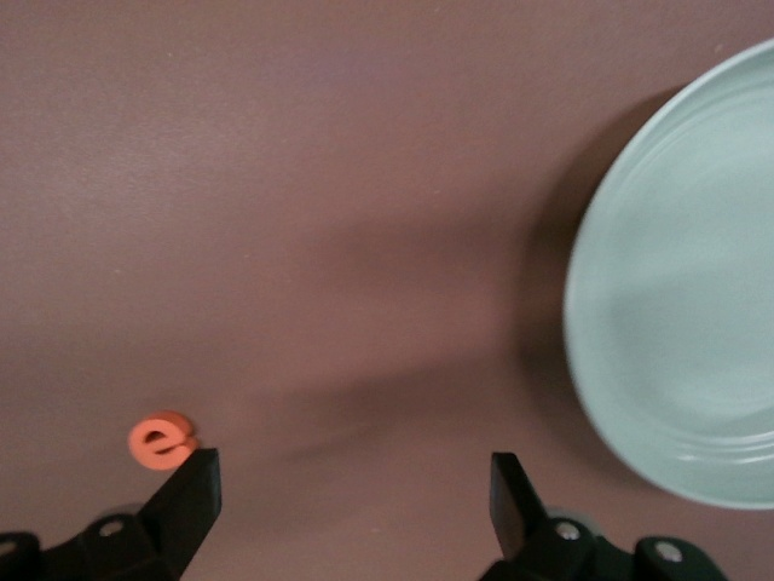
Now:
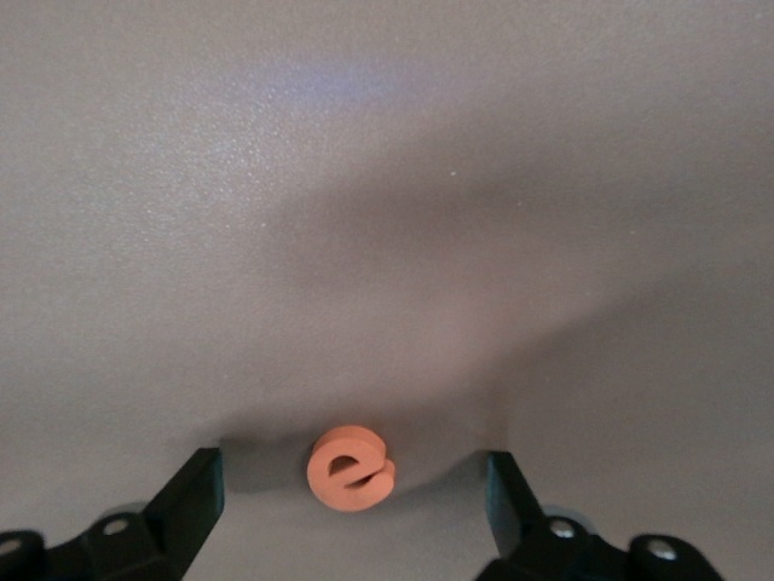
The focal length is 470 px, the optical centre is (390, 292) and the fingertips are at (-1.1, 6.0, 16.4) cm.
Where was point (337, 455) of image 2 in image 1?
[150, 430]
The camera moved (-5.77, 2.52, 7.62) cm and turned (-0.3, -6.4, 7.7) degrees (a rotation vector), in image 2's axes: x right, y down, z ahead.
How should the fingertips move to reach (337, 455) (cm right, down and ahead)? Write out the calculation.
Same point in image 1: (150, 430)
Lens distortion: small
With the camera's turn undone = (150, 430) rotated by (0.3, 6.4, -7.7) degrees = (232, 447)
Shift in x = 232 − 337 = -105 px
Pixels from centre = 232 − 390 = -158 px
Depth = (focal length × move right − pixels from centre × move ahead) / shift = (470 × (-5.77) − (-158) × 7.62) / (-105) = (-2711.9 − (-1203.96)) / (-105) = -1507.94 / (-105) = 14.4 cm
Right of the camera = (x − centre x) × depth / focal length = (337 − 390) × 14.4 / 470 = -1.6 cm
Down from the camera = (y − centre y) × depth / focal length = (455 − 292) × 14.4 / 470 = 5.0 cm
From the fingertips = (right, down, depth) − fingertips = (-1.6, 5.0, 14.4) − (-1.1, 6.0, 16.4) = (-0.5, -1.0, -2.0) cm
Between the fingers? maybe
